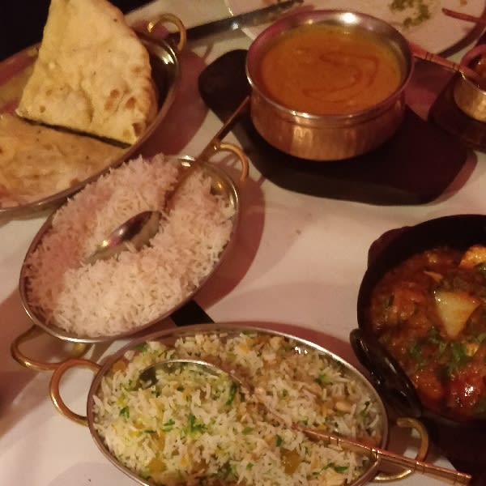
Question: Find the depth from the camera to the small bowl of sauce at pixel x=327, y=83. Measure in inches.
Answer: 31.4

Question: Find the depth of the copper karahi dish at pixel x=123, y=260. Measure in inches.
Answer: 28.5

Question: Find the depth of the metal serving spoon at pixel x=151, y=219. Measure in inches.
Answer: 29.5

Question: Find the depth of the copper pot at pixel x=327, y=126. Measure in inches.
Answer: 29.3

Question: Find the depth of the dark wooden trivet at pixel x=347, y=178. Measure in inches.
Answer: 30.5

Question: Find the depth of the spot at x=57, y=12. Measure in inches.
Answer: 35.1

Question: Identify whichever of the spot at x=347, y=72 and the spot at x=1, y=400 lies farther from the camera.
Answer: spot at x=347, y=72

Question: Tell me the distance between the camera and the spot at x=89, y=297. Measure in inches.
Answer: 27.9

